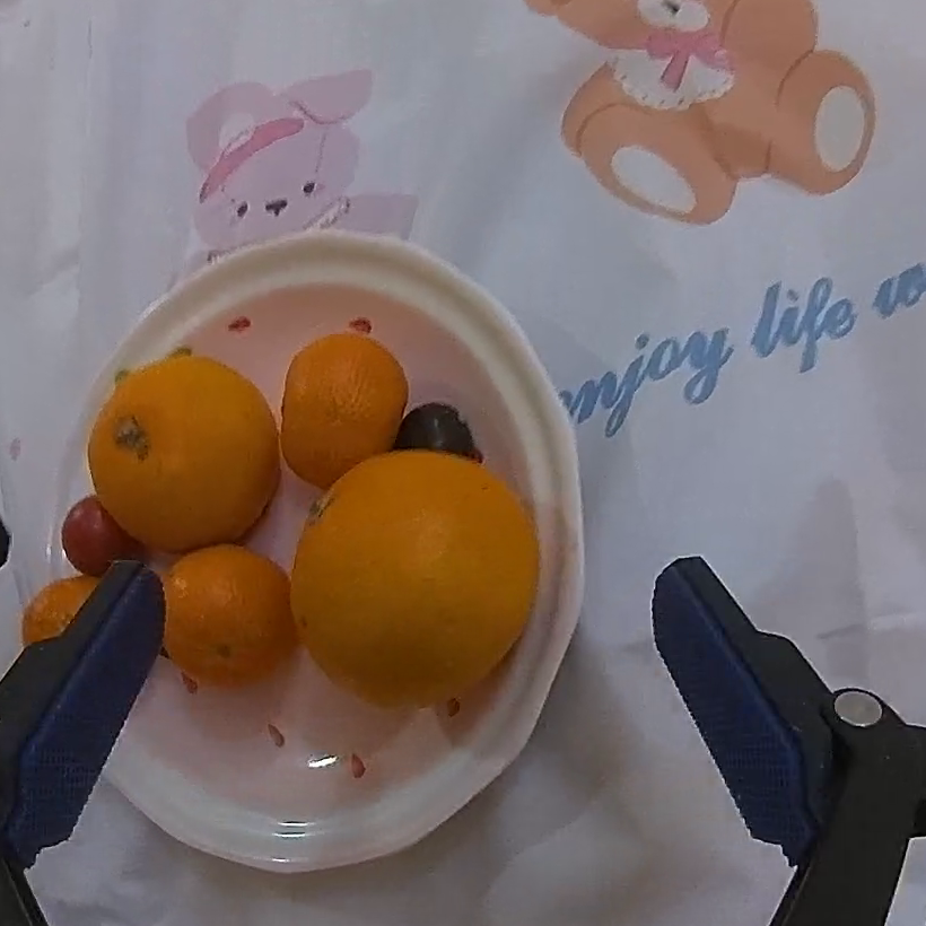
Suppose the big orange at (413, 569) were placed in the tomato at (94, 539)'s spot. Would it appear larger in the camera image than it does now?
No
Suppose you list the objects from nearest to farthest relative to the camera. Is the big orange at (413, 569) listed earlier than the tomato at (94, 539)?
Yes
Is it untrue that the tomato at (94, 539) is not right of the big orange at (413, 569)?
No
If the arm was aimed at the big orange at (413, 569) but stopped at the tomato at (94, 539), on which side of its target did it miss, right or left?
Left
